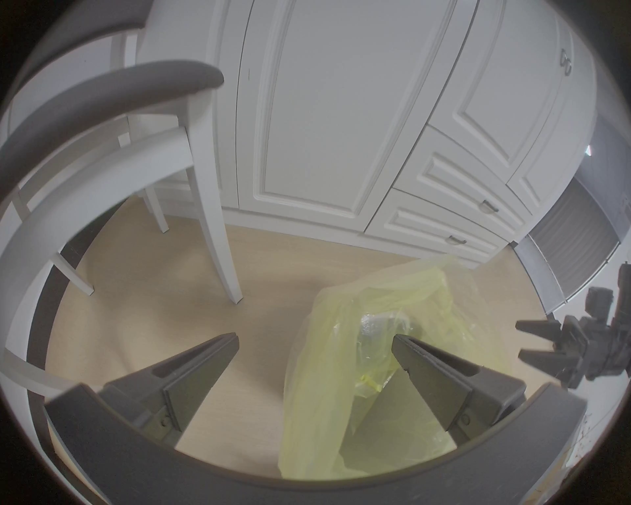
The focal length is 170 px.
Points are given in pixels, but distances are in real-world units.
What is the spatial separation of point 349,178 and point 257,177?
0.768 feet

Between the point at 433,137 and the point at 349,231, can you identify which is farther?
the point at 349,231

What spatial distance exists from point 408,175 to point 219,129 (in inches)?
18.45

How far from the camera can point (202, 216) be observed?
0.186 m

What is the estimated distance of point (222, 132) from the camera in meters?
0.303

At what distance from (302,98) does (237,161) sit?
0.209 m

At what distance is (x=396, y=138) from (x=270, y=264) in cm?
46.2

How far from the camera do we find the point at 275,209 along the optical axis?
0.482 m

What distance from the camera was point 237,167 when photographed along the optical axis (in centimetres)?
37.4

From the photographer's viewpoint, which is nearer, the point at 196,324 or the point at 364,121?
the point at 364,121

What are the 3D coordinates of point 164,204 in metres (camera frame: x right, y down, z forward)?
(-0.511, -0.166, 0.448)

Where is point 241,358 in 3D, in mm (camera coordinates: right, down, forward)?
(-162, 231, 320)

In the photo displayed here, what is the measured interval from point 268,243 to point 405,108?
0.514 m

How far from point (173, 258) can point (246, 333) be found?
1.035 feet

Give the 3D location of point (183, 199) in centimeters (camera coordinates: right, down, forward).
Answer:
(-41.2, -16.8, 43.7)

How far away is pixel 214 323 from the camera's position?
1.145 feet

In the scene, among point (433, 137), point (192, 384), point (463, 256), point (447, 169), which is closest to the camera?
point (192, 384)

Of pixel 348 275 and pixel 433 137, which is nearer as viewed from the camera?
pixel 433 137

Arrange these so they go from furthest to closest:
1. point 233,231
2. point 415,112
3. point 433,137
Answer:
point 233,231 → point 433,137 → point 415,112

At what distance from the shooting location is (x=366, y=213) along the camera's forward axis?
488 millimetres

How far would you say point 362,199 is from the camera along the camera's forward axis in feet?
1.483

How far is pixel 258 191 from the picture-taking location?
1.432ft

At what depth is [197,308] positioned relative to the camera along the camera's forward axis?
0.356 metres
